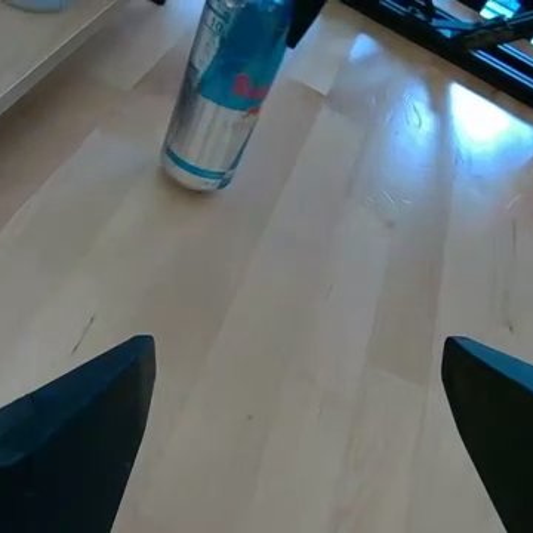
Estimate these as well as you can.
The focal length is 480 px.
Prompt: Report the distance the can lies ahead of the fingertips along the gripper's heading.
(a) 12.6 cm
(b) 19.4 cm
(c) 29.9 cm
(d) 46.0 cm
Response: (b)

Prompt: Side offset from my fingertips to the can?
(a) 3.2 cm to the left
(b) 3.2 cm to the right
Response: (a)

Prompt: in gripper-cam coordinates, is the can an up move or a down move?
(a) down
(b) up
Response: (b)

